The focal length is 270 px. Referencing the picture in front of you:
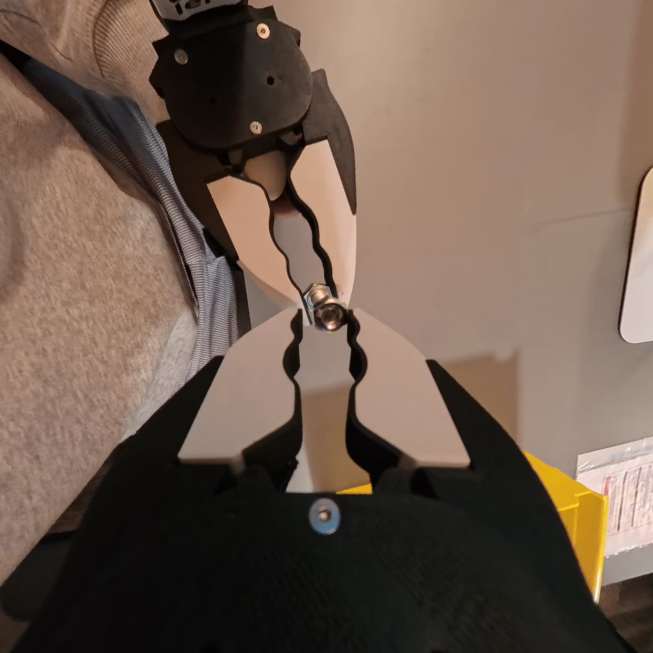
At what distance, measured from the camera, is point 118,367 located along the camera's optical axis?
213mm

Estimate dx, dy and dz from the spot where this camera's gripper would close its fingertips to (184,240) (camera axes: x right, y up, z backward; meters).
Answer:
(-0.163, 0.092, -0.169)

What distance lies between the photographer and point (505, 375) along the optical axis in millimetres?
359

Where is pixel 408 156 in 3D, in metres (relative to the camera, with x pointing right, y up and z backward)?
(0.085, 0.177, -0.285)

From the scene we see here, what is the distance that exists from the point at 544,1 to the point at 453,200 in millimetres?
204

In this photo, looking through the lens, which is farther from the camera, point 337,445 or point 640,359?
point 640,359

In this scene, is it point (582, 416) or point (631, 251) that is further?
point (582, 416)

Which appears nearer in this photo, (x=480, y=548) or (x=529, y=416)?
(x=480, y=548)

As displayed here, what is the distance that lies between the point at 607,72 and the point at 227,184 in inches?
17.28

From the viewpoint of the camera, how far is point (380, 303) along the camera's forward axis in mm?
313

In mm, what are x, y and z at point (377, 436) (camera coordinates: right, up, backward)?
(13, -28, -69)

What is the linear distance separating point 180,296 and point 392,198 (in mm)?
234

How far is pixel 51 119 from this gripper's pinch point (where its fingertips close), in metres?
0.275

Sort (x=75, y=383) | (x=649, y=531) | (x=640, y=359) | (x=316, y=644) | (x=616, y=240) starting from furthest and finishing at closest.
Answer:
1. (x=649, y=531)
2. (x=640, y=359)
3. (x=616, y=240)
4. (x=75, y=383)
5. (x=316, y=644)

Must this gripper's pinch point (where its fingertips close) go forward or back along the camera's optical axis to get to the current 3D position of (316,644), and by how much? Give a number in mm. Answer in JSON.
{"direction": "back", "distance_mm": 108}

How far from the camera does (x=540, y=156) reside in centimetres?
30.6

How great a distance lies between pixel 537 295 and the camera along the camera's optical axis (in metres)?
0.342

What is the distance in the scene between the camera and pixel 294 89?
0.135m

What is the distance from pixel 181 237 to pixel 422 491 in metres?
0.343

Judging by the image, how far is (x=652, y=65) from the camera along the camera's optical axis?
0.994 ft

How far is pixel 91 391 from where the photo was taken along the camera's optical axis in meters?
0.198

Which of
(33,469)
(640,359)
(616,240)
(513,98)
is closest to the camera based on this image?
(33,469)

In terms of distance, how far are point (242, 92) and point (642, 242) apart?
48.5 cm

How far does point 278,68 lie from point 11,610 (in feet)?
1.738

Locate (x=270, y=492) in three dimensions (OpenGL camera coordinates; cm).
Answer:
(-1.1, -3.3, -5.4)

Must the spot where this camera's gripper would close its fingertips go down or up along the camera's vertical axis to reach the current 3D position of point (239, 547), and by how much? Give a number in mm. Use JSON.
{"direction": "down", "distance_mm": 44}

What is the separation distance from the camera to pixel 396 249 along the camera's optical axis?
303 mm
